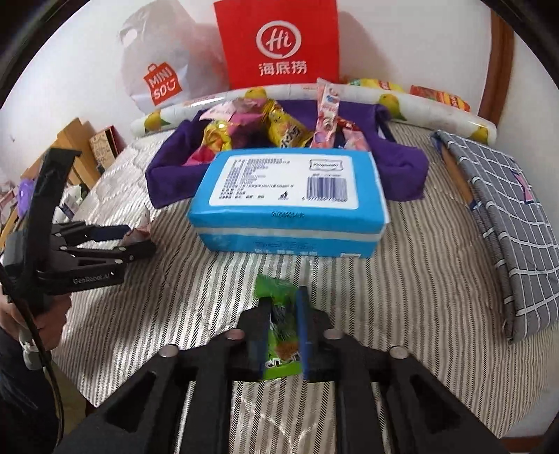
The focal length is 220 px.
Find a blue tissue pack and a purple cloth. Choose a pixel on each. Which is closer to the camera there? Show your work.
Blue tissue pack: pixel (261, 200), depth: about 15.7 cm
Purple cloth: pixel (402, 166), depth: about 20.7 cm
Depths: 15.7 < 20.7
Answer: blue tissue pack
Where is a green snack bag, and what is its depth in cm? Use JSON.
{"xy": [282, 363], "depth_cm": 11.9}
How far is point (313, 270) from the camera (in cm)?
18.5
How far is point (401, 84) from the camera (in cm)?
38.9
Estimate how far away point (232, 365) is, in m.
0.07
